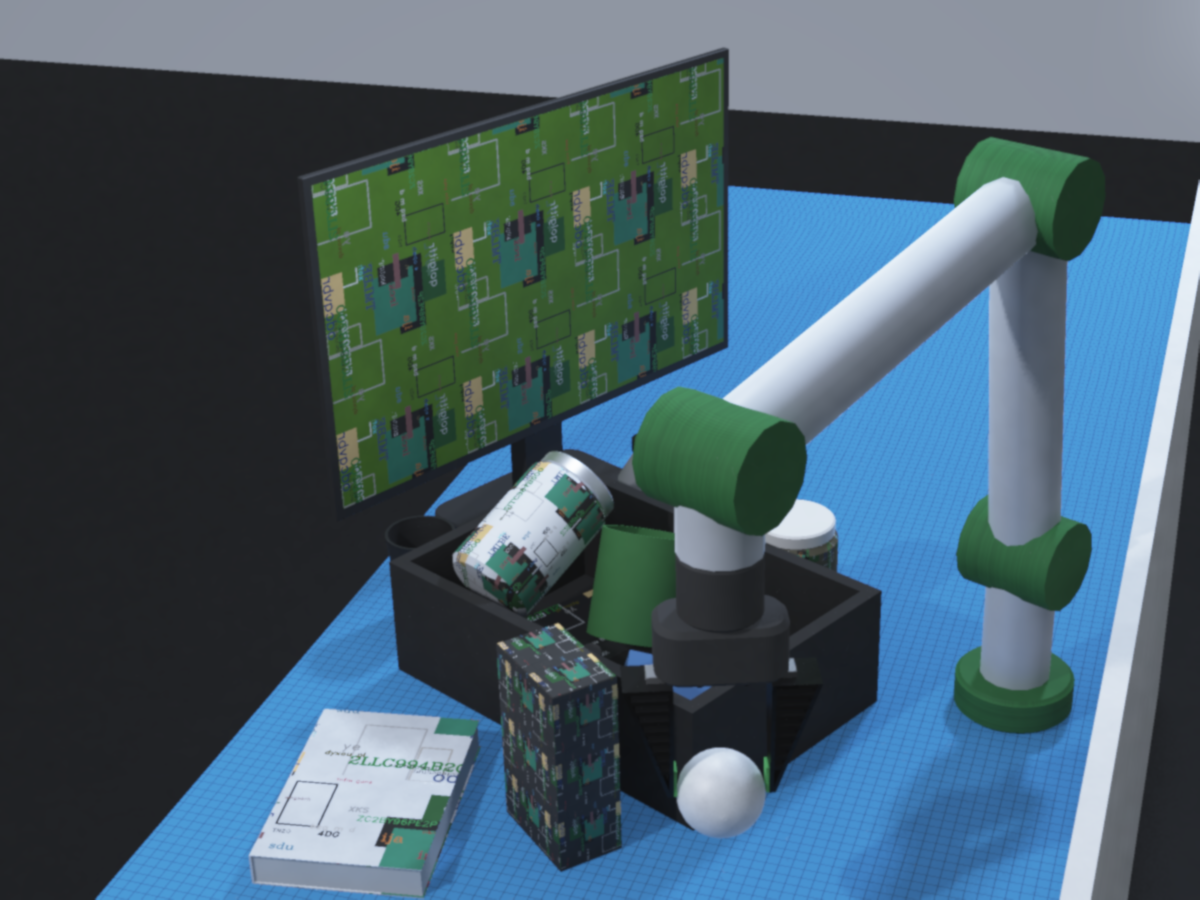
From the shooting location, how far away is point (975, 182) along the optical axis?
1557mm

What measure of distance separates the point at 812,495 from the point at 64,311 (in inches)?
126.88

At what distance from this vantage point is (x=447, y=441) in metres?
2.037

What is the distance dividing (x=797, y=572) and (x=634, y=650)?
0.552 ft

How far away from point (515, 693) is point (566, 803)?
9.8 centimetres

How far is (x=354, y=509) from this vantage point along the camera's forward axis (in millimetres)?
1974

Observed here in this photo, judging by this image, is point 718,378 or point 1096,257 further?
point 1096,257

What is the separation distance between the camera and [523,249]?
203.0 centimetres

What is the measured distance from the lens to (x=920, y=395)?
2422mm

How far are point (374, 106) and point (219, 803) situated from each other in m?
5.009

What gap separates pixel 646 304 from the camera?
2192mm

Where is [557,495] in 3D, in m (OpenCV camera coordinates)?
(-0.039, 0.042, 1.818)

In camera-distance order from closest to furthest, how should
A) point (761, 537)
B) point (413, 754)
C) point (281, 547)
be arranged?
point (761, 537)
point (413, 754)
point (281, 547)

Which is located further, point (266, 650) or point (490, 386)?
point (266, 650)

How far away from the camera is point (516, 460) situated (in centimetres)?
215.8

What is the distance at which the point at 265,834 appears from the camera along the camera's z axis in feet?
5.348

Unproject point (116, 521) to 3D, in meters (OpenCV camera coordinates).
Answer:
(-0.976, 0.144, 3.959)
